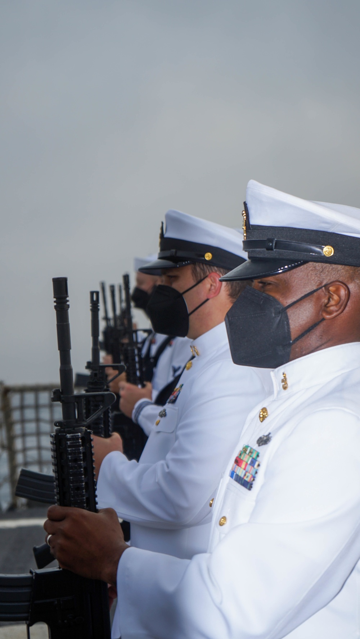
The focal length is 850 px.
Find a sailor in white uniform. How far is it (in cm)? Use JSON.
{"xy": [191, 400], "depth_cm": 193.1}
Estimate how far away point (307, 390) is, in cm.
141.9
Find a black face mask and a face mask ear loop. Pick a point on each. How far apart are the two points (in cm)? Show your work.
Black face mask: pixel (261, 329), depth ≈ 151.6 cm
Face mask ear loop: pixel (305, 296), depth ≈ 147.0 cm
Gap across the image ≈ 9.1 cm
Depth gap = 151.6 − 147.0 = 4.6 cm
Total distance = √(gap across the image² + depth gap²) = √(9.1² + 4.6²) = 10.2 cm
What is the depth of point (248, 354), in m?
1.558
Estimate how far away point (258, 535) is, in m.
1.268
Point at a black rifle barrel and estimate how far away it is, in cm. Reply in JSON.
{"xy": [64, 343], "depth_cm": 165.1}
